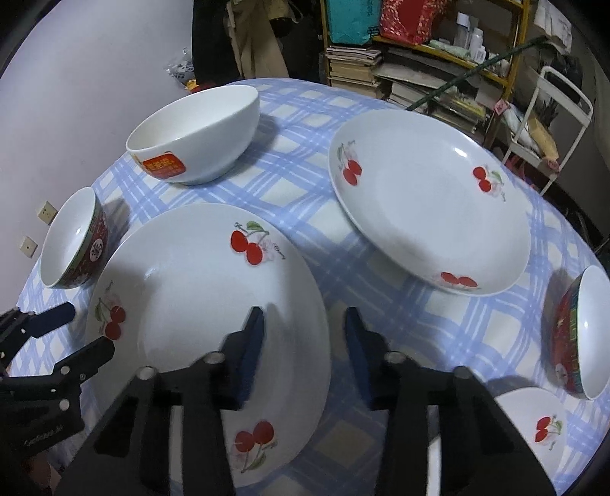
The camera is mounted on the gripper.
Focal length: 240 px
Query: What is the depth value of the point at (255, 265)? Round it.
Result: ~15cm.
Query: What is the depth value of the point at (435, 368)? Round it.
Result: ~11cm.
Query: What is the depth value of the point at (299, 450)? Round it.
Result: ~8cm.
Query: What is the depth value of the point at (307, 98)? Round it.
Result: ~26cm.
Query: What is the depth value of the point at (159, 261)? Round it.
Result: ~16cm.
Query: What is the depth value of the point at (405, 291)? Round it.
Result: ~14cm.
